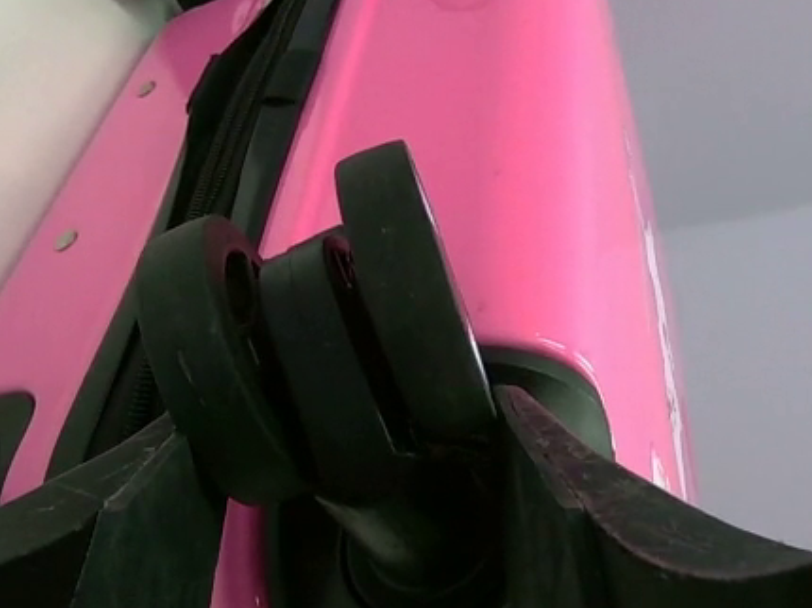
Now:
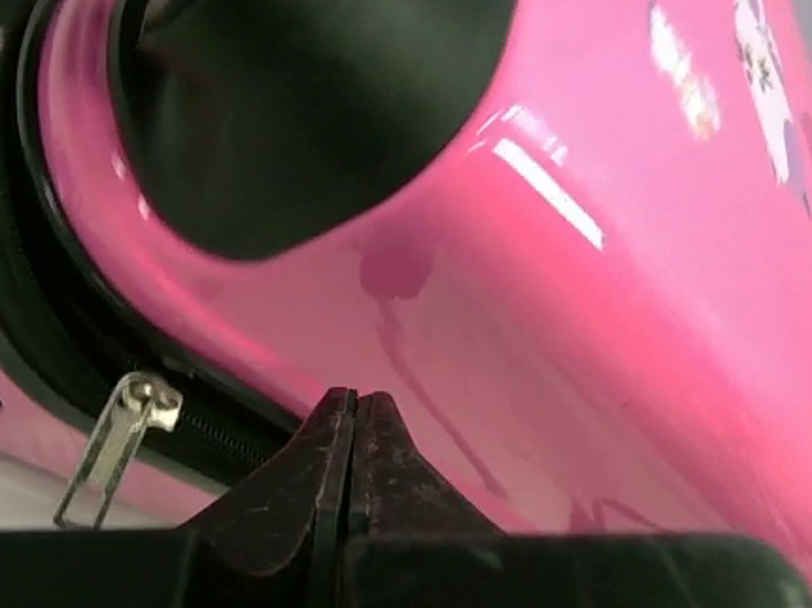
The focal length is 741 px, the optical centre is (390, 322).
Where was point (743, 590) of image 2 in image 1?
on the gripper
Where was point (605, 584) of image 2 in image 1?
on the gripper
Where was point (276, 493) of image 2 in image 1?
on the gripper
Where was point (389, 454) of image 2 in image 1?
on the gripper
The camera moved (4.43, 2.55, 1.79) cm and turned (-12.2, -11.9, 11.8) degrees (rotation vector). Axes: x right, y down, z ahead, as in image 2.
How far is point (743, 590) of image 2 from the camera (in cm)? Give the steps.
Same point in image 1: it moves with the camera, so can't triangulate
Depth by eye ~ 3.2 cm
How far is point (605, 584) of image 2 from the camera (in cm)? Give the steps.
Same point in image 1: it moves with the camera, so can't triangulate
Depth by eye ~ 3.2 cm
